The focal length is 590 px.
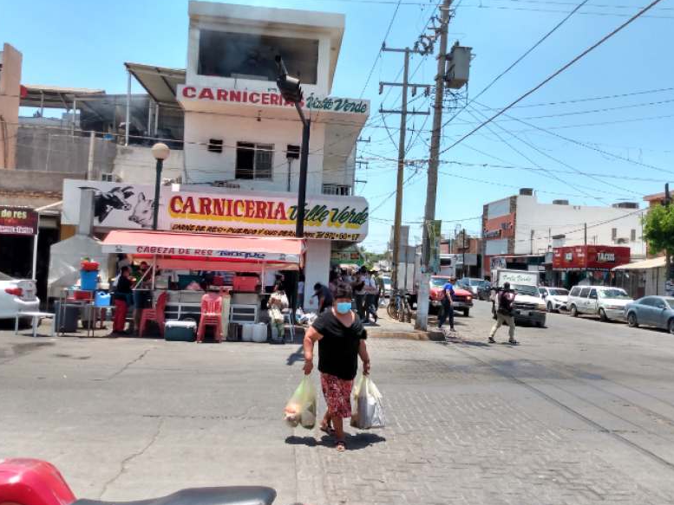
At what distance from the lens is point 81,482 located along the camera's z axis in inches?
195

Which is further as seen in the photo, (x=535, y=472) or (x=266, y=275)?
(x=266, y=275)

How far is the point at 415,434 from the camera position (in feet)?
21.9

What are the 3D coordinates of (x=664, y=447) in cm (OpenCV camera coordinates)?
(360, 215, 655)

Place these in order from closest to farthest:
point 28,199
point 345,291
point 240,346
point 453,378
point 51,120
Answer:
point 345,291 < point 453,378 < point 240,346 < point 28,199 < point 51,120

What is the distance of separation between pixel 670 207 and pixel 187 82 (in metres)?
26.2

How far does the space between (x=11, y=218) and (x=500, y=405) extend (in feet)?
50.3

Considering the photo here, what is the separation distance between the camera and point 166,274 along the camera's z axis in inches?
838

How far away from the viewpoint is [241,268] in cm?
1797

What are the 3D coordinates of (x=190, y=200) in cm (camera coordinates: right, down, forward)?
(-487, -173, 1972)

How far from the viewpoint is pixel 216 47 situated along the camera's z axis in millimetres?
23630

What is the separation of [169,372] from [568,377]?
23.3ft

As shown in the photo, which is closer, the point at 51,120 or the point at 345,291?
the point at 345,291

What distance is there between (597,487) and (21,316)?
1329cm

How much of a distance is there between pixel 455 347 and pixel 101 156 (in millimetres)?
18510

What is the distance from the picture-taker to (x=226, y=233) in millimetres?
19954

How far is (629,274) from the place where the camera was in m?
41.8

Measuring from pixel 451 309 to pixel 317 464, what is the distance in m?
13.4

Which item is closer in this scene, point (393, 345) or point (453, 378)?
point (453, 378)

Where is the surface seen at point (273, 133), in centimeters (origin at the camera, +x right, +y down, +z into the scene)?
(-236, -443, 2214)

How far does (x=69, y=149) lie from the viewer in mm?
27351

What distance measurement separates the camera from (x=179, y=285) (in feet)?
60.1

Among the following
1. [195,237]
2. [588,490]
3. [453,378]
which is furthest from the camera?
[195,237]
